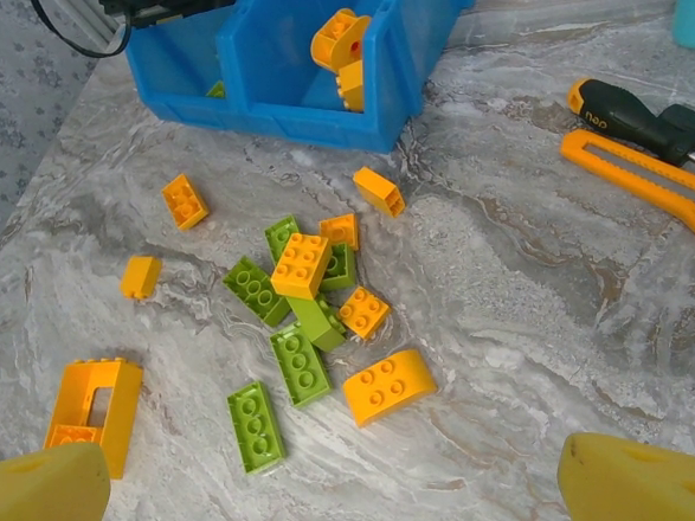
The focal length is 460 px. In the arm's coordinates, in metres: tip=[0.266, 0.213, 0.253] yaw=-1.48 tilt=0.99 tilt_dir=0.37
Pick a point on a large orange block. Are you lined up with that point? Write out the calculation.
Large orange block: at (94, 409)
Where the gripper would land if lowered vertically: (481, 504)
Error right in the image: about -0.339 m
Error up in the image: about 0.092 m
Image right, in the arm's axes = (cos(yaw), sin(yaw)) = (cos(-1.48), sin(-1.48)) = (0.091, -0.996)
Image up, in the arm's axes = (-sin(yaw), cos(yaw)) = (0.996, 0.091)
Move = error right * image right + error up * image up = -0.339 * (0.091, -0.996) + 0.092 * (0.996, 0.091) = (0.061, 0.346) m
Target = tip + move = (0.266, 0.213) + (0.061, 0.346) = (0.327, 0.559) m
Length of the move = sqrt(0.061^2 + 0.346^2) = 0.351 m
Lined up (within 0.02 m)? 0.351 >= 0.02, so no
